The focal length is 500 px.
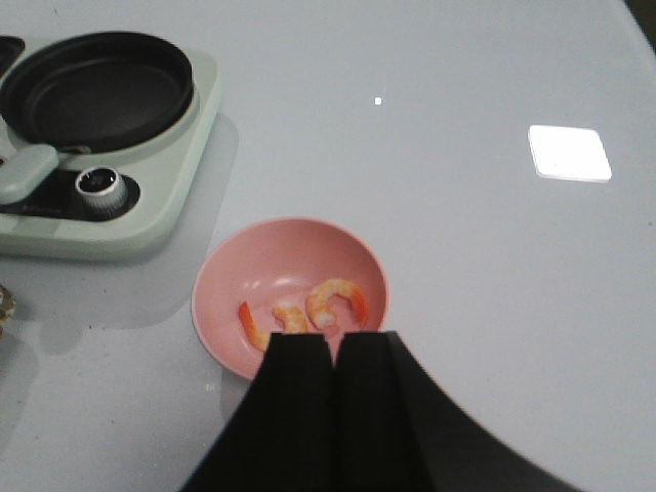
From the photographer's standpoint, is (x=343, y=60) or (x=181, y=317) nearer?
(x=181, y=317)

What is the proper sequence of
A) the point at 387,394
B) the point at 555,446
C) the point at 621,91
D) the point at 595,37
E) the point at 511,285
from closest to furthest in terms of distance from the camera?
the point at 387,394, the point at 555,446, the point at 511,285, the point at 621,91, the point at 595,37

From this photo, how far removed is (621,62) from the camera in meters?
0.620

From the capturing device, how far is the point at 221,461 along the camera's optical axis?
2.85 inches

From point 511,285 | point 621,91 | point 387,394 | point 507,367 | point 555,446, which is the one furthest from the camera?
point 621,91

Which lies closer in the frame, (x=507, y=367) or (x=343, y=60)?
(x=507, y=367)

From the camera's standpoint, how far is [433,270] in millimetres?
427

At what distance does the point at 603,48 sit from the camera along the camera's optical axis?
0.637m

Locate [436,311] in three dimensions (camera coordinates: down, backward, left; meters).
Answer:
(0.061, -0.402, -0.088)

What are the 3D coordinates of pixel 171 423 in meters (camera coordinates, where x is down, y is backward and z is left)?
(0.129, -0.346, 0.105)

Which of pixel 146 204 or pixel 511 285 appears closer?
pixel 146 204

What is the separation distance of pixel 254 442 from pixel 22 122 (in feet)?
1.464

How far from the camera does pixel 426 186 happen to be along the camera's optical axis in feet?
1.601

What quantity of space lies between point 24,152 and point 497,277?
1.247ft

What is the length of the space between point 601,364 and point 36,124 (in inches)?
19.42

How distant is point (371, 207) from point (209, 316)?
0.190m

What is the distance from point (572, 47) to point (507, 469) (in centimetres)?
69.0

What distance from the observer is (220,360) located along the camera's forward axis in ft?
1.026

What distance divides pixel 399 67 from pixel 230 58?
0.665 ft

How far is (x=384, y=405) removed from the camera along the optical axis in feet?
0.291

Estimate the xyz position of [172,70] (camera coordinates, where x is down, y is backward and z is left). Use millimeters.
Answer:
(-158, -489, 147)

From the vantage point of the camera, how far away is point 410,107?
0.561 m

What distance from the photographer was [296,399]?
8.8cm
